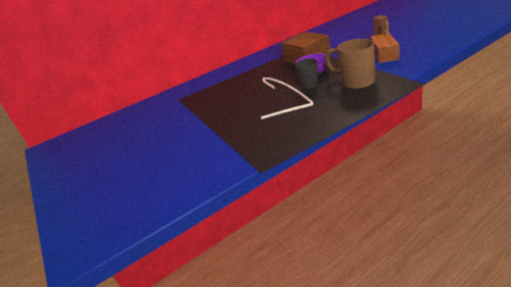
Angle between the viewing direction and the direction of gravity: 59°
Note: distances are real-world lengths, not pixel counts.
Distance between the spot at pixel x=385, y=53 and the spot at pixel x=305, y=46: 0.191 m
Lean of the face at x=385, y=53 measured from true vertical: 0°
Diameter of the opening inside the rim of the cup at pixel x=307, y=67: 0.046 m
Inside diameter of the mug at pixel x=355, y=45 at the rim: 0.070 m
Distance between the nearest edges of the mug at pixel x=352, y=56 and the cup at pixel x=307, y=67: 0.022 m
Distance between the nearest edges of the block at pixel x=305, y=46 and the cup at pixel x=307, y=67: 0.094 m
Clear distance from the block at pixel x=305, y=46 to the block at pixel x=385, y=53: 0.103 m
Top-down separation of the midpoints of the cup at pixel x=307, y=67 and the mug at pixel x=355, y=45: 0.108 m
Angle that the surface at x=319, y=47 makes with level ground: 89°
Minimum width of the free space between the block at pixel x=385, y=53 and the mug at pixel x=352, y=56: 0.064 m
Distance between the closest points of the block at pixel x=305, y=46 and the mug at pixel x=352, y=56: 0.105 m
